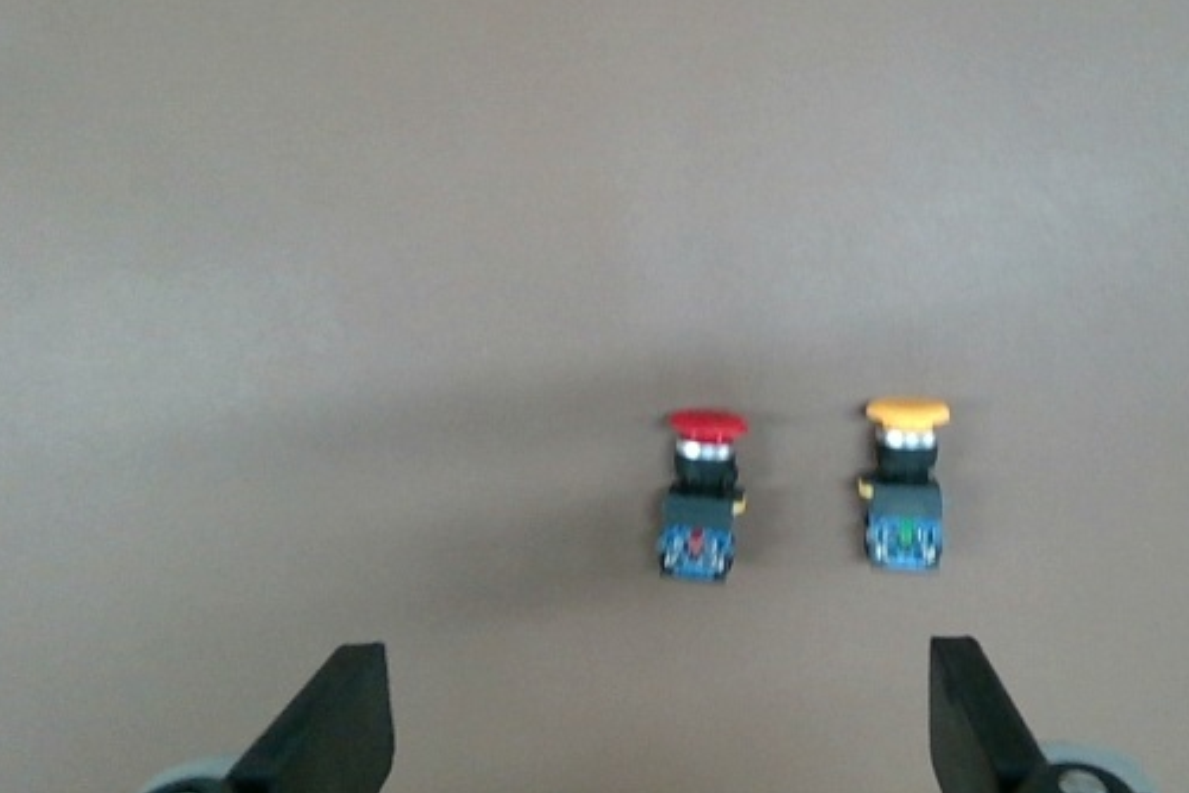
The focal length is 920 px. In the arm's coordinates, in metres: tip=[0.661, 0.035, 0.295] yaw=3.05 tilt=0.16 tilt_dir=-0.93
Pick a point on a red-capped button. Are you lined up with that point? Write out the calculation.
Red-capped button: pixel (710, 426)
Going straight down, the gripper lands at: (756, 440)
Error right in the image ≈ -0.020 m
Error up in the image ≈ 0.010 m
Image right, in the arm's axes = (cos(yaw), sin(yaw)) = (cos(3.05), sin(3.05)) = (-0.996, 0.091)
Image up, in the arm's axes = (-sin(yaw), cos(yaw)) = (-0.091, -0.996)
Move = error right × image right + error up × image up = -0.020 × (-0.996, 0.091) + 0.010 × (-0.091, -0.996) = (0.019, -0.012) m
Goal = tip + move = (0.661, 0.035) + (0.019, -0.012) = (0.680, 0.023) m
Length of the move = √(0.019² + (-0.012)²) = 0.022 m
Lined up (within 0.02 m)? 0.022 ≥ 0.02, so no
